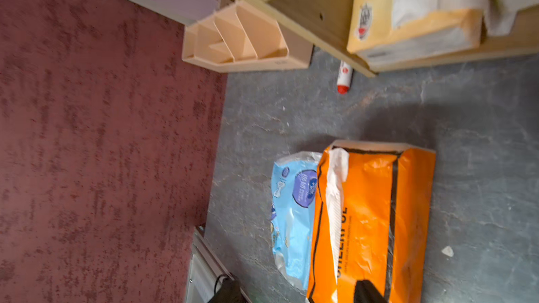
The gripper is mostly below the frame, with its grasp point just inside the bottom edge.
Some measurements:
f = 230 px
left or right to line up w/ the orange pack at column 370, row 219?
right
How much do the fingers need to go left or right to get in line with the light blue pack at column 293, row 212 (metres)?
left by 0.003 meters
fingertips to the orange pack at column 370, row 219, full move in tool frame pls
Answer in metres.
right by 0.059 meters; down by 0.029 meters; forward by 0.081 meters
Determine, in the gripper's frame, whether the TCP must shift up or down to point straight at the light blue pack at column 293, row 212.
down
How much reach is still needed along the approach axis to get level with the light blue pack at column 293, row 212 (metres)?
around 0.176 meters
